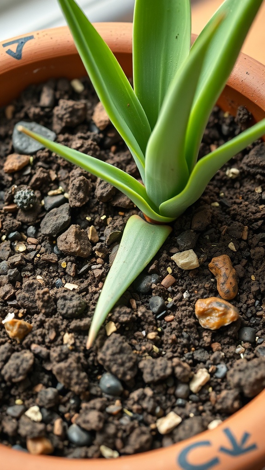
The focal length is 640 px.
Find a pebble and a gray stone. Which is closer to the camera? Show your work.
Pebble: at (215, 312), depth ≈ 27.9 cm
Gray stone: at (28, 142), depth ≈ 33.7 cm
Depths: 27.9 < 33.7
Closer to the camera: pebble
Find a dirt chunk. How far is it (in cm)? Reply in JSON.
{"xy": [118, 357], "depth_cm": 26.4}
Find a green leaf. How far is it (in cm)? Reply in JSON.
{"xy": [175, 126], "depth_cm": 24.1}
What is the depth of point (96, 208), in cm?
31.8
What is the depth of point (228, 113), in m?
0.341
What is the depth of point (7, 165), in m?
0.331
